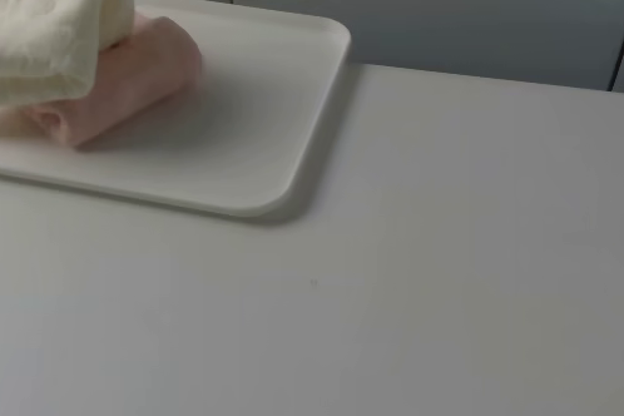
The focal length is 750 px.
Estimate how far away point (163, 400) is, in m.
0.432
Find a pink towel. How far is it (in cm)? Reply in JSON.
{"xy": [154, 63], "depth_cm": 58.5}
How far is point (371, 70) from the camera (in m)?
0.661
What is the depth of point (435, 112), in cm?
62.3
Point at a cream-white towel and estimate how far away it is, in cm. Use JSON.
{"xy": [23, 38], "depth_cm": 51.5}
